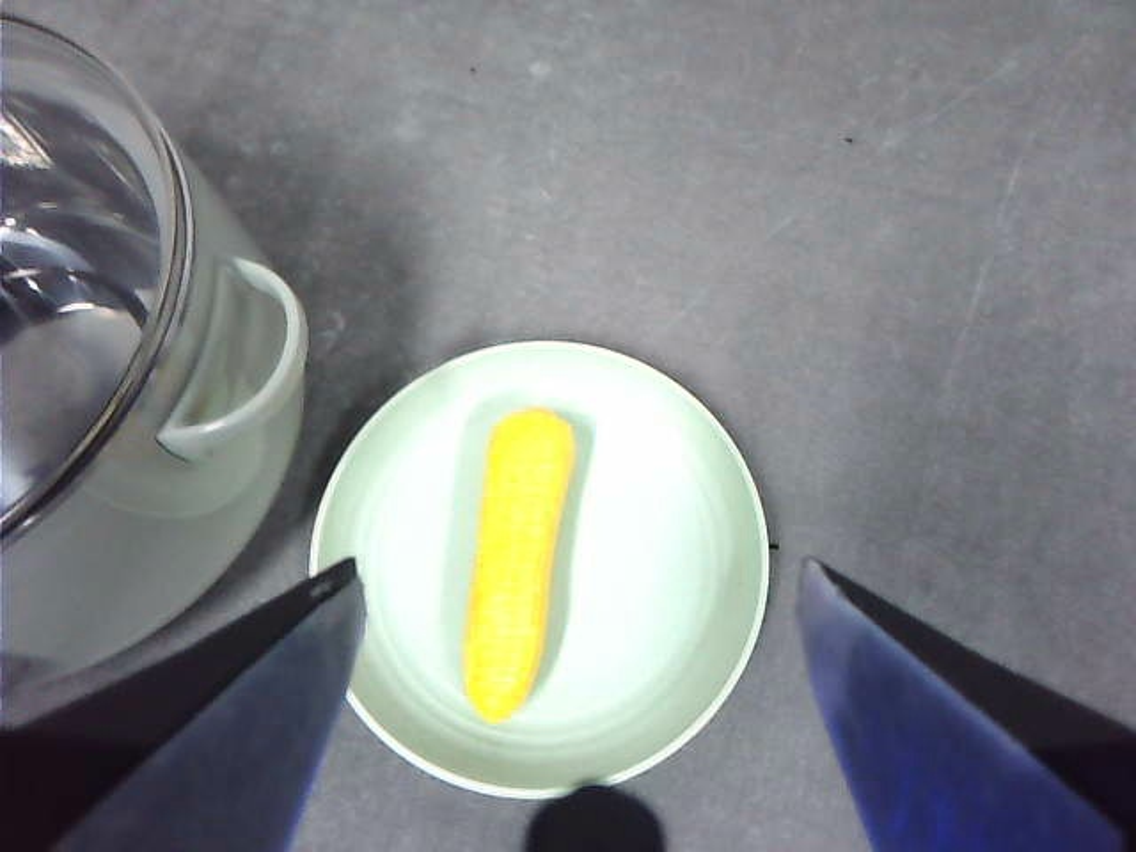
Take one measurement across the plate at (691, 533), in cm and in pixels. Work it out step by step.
Physical size ≈ 20.3 cm
Opposite edges: (479, 350), (610, 783)
Apparent size = √((610 − 479)² + (783 − 350)²) = 452 px
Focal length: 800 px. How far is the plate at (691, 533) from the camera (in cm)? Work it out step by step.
Depth = focal length × physical size / apparent size = 800 × 20.3 / 452 = 35.9 cm
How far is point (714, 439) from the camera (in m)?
0.377
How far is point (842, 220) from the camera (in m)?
0.451
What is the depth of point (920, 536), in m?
0.383
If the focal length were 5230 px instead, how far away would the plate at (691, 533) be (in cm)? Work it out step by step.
Depth = focal length × physical size / apparent size = 5230 × 20.3 / 452 = 234.9 cm
